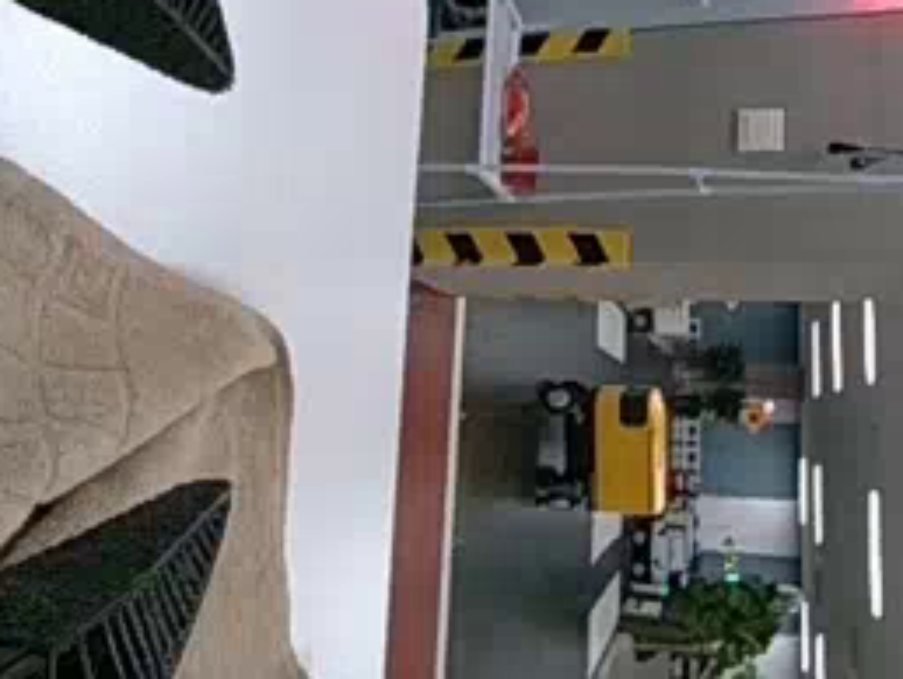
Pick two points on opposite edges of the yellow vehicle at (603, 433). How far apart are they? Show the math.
Actual size: about 72.5 cm
Edges: (601, 508), (605, 385)
Apparent size = sqrt((605 - 601)^2 + (508 - 385)^2) = 123 px
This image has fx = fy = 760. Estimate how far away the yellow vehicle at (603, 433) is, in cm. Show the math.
Depth = focal length * actual size / apparent size = 760 * 72.5 / 123 = 448.0 cm
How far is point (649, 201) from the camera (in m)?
2.166
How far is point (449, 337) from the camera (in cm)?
309.0
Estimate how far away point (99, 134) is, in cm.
31.0
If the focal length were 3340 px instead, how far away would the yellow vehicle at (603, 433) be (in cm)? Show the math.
Depth = focal length * actual size / apparent size = 3340 * 72.5 / 123 = 1968.7 cm
